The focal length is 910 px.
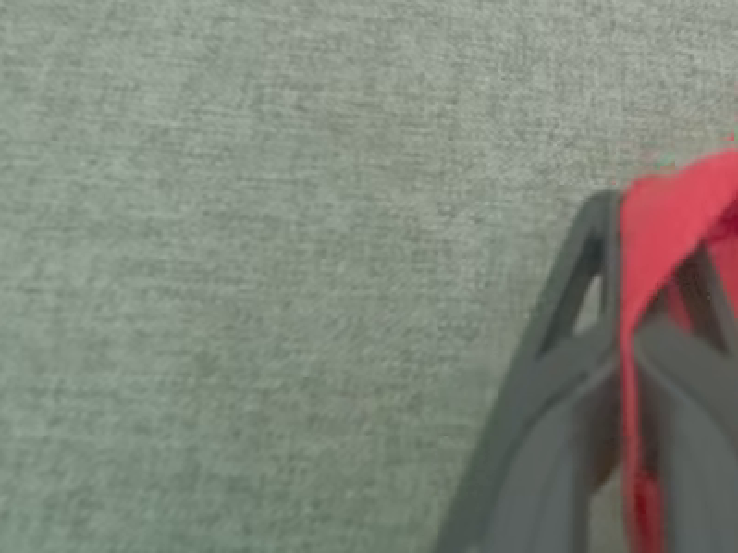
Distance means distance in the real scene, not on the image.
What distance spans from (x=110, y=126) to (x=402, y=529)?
6.9cm

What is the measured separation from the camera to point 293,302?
0.411 ft

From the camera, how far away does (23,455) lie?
122mm

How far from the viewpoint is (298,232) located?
12.9cm

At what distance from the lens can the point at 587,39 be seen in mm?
138

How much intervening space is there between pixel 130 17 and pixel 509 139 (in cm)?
5.9

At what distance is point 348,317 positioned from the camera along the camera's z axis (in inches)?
4.89

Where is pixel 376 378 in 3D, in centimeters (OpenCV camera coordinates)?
(0.1, 1.3, 12.1)

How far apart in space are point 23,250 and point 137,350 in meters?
0.021

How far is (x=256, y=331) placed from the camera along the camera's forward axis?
124 millimetres

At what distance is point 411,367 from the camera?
4.77 inches

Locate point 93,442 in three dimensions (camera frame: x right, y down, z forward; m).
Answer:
(-0.032, 0.020, 0.121)

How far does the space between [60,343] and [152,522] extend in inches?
1.01

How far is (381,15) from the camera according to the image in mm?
142

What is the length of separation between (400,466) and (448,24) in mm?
68

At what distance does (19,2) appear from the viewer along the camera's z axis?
0.146m

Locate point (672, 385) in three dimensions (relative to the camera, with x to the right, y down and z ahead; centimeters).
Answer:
(2.6, 1.0, 7.6)
